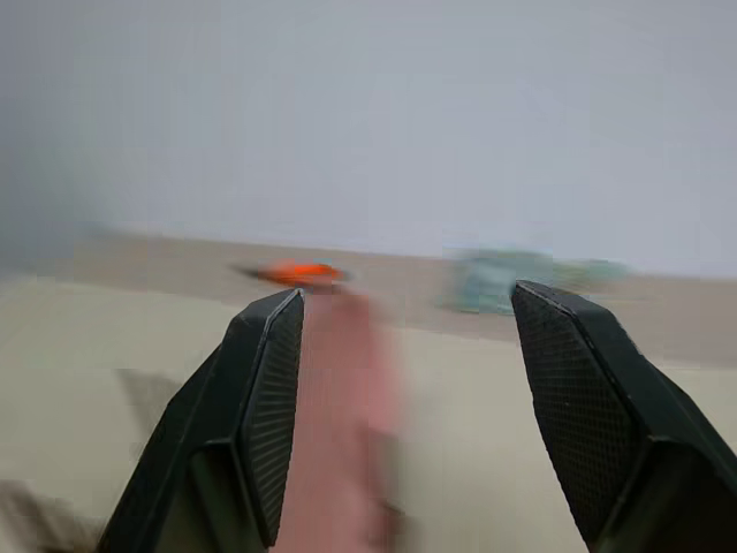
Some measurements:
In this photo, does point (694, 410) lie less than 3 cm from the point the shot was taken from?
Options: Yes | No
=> No
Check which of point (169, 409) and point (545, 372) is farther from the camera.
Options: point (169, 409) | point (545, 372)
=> point (545, 372)
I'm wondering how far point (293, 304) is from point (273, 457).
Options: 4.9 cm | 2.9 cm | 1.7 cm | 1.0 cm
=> 2.9 cm
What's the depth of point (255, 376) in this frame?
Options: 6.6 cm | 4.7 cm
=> 6.6 cm
